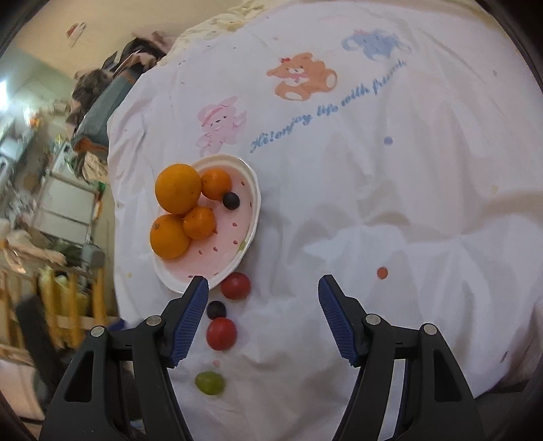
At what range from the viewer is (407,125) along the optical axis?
0.556 ft

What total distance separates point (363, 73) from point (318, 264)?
274 millimetres

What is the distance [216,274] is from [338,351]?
154mm

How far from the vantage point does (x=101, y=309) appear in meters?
1.035

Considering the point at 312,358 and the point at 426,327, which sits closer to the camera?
the point at 426,327

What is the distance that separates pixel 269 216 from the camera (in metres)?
0.235

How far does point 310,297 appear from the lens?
181 millimetres

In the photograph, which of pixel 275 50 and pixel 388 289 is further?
pixel 275 50

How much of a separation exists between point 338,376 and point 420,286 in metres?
0.103

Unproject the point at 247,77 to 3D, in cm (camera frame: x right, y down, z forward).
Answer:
(-3.1, -29.5, 34.0)

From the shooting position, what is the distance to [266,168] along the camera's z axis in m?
0.256

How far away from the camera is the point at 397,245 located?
15.7cm

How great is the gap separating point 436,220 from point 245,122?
0.958 feet

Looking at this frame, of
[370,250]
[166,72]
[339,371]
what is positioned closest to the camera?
[339,371]

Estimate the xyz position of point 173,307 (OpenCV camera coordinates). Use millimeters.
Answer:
(-41, 37, 85)

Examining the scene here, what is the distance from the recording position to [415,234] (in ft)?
0.499

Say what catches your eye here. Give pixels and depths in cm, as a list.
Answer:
- dark grape (231,200): 26.6 cm
- green grape (209,382): 17.6 cm
- white cloth (373,187): 18.5 cm
- red tomato (235,286): 21.5 cm
- pink bowl (238,251): 23.1 cm

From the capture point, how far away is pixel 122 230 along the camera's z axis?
1.152 feet
